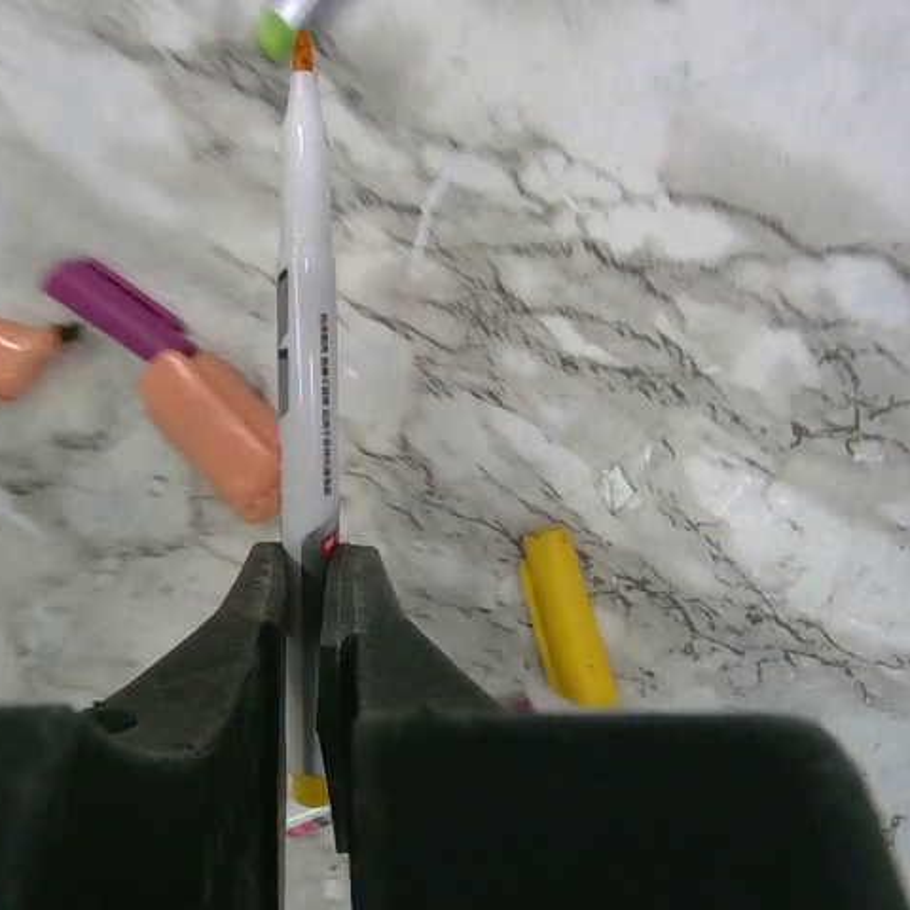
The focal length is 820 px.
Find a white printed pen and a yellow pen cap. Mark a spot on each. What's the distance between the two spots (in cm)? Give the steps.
White printed pen: pixel (308, 311), depth ≈ 13.5 cm
Yellow pen cap: pixel (571, 645), depth ≈ 18.7 cm
Offset in the image plane ≈ 8.7 cm
Depth offset = 18.7 − 13.5 = 5.2 cm
Distance = √(offset in the image plane² + depth offset²) = √(8.7² + 5.2²) = 10.1 cm
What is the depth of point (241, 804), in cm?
5.9
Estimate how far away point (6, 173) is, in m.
0.22
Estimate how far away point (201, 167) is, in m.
0.21
